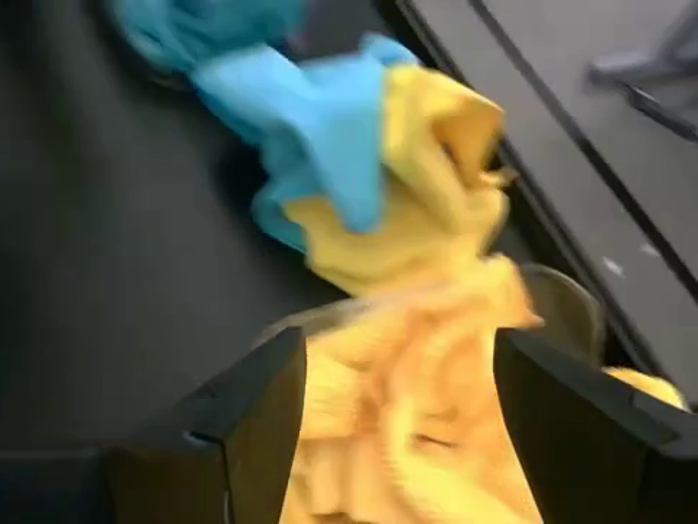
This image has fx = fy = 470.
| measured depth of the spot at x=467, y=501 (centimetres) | 26 |
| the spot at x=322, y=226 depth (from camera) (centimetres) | 30 |
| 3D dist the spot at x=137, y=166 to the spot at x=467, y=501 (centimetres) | 31 |
